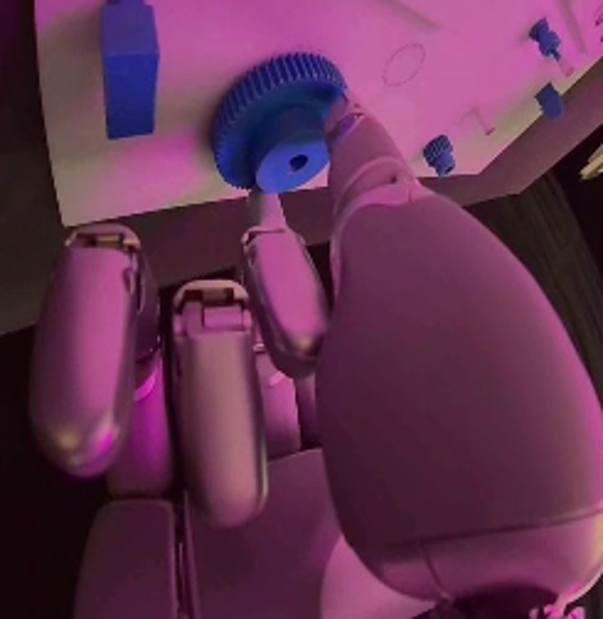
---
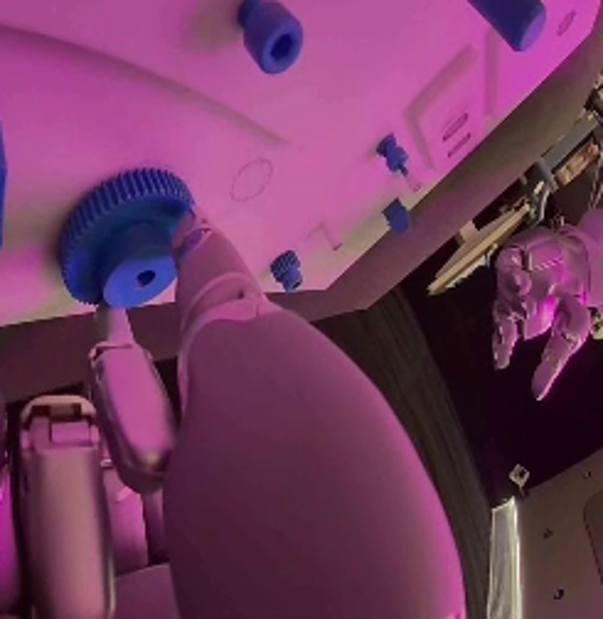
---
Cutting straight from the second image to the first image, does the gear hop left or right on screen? right
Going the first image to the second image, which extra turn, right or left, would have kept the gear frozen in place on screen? left
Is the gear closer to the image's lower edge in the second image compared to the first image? yes
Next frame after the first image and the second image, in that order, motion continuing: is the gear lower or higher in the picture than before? lower
